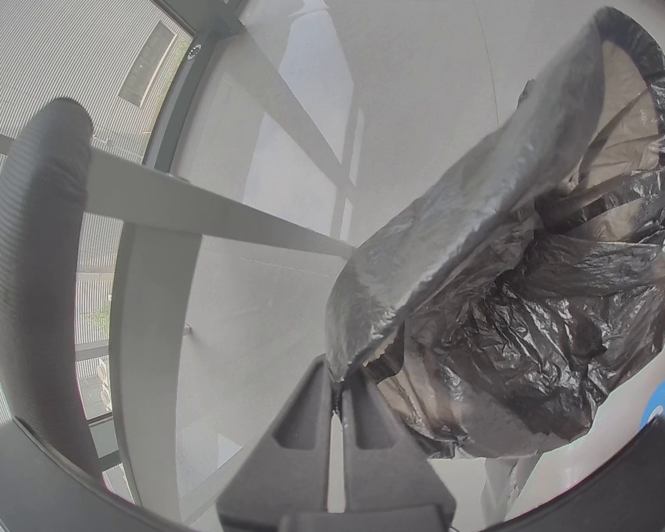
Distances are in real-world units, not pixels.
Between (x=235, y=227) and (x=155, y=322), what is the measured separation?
7.3 cm

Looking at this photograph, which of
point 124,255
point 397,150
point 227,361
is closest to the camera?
point 124,255

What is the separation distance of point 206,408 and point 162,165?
722 millimetres

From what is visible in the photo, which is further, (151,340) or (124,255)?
(151,340)

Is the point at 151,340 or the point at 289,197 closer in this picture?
the point at 151,340

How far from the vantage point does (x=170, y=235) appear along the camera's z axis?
0.328ft

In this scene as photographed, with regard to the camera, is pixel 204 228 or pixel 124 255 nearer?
pixel 124 255

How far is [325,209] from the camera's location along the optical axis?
46.7cm

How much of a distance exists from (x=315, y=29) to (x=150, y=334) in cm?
81.6

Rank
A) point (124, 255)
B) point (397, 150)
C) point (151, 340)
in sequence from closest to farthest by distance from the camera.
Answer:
1. point (124, 255)
2. point (151, 340)
3. point (397, 150)

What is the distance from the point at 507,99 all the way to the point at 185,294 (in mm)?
626

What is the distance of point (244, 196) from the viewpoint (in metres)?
0.525

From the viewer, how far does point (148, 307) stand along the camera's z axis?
9.7 cm

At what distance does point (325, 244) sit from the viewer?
11.92 inches

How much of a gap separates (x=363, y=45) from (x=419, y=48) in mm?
144

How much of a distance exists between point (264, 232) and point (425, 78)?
1.705 ft

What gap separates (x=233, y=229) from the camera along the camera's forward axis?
5.50 inches

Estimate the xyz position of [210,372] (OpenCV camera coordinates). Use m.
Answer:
(-0.314, 0.286, 0.551)

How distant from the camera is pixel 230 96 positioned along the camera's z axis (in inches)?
21.68

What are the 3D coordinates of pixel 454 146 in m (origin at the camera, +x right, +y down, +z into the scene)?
(0.242, -0.229, 0.389)

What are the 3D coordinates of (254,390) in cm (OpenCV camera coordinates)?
(-18.3, 30.1, 51.4)

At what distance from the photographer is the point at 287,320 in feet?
1.605

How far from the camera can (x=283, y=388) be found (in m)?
0.492
